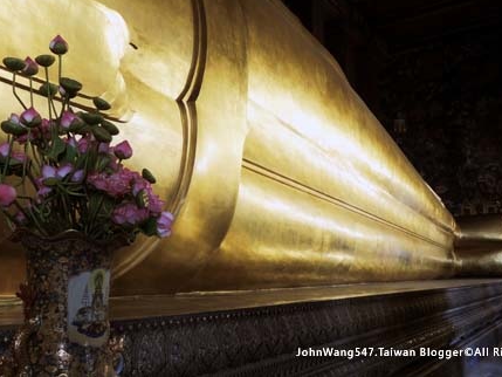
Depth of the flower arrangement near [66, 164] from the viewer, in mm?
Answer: 2503 millimetres
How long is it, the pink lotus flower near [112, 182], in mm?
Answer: 148 millimetres
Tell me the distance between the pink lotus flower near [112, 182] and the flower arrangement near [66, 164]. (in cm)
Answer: 16.7 centimetres
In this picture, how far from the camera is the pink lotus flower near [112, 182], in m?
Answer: 2.481 metres
